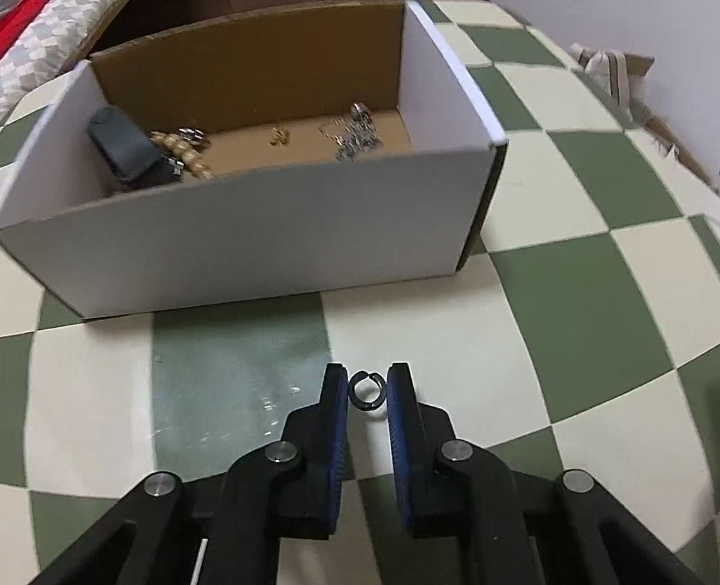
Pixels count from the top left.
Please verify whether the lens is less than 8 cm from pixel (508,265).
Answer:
No.
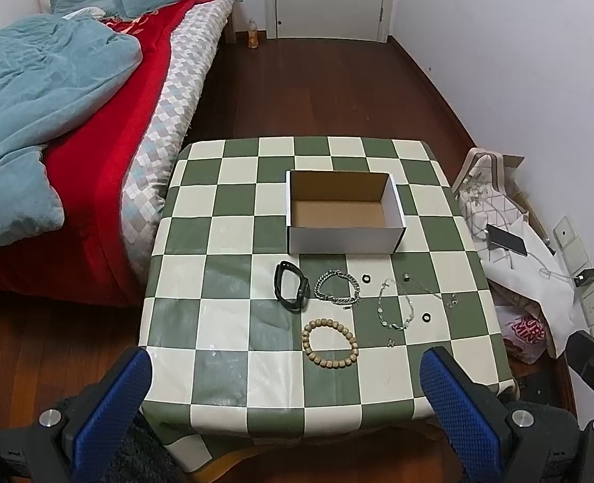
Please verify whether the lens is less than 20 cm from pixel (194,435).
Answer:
No.
